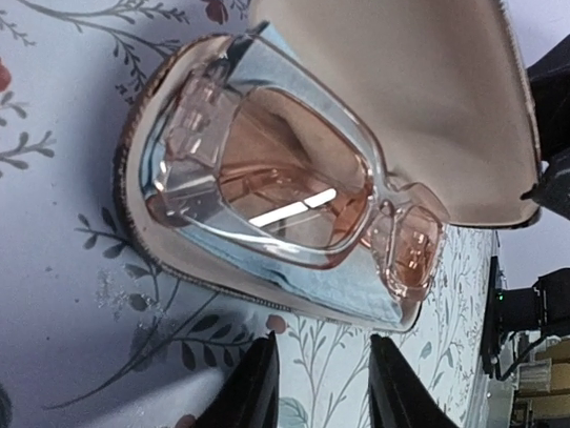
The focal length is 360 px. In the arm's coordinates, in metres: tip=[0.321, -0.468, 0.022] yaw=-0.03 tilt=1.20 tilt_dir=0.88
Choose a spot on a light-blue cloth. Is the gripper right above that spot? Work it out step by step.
Light-blue cloth: at (350, 288)
Where the gripper would land: (276, 347)
Error right in the image: about -0.015 m, ignoring height (the point only appears right of the landing spot because of the viewpoint)
Error up in the image: about 0.018 m
Image right, in the arm's axes = (cos(yaw), sin(yaw)) = (cos(-0.03), sin(-0.03)) = (1.000, -0.030)
Image up, in the arm's axes = (-sin(yaw), cos(yaw)) = (0.030, 1.000)
Move = error right * image right + error up * image up = -0.015 * (1.000, -0.030) + 0.018 * (0.030, 1.000) = (-0.014, 0.018) m
New position = tip + move = (0.321, -0.468) + (-0.014, 0.018) = (0.307, -0.450) m
Length of the move = sqrt((-0.014)^2 + 0.018^2) = 0.023 m
Lined up (within 0.02 m)? 0.023 >= 0.02, so no
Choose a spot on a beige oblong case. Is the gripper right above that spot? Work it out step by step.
Beige oblong case: at (465, 136)
Where the gripper would land: (276, 347)
Error right in the image: about 0.007 m
Error up in the image: about 0.059 m
Image right, in the arm's axes = (cos(yaw), sin(yaw)) = (cos(-0.03), sin(-0.03)) = (1.000, -0.030)
Image up, in the arm's axes = (-sin(yaw), cos(yaw)) = (0.030, 1.000)
Move = error right * image right + error up * image up = 0.007 * (1.000, -0.030) + 0.059 * (0.030, 1.000) = (0.009, 0.059) m
New position = tip + move = (0.321, -0.468) + (0.009, 0.059) = (0.330, -0.409) m
Length of the move = sqrt(0.009^2 + 0.059^2) = 0.060 m
Lined up (within 0.02 m)? 0.060 >= 0.02, so no
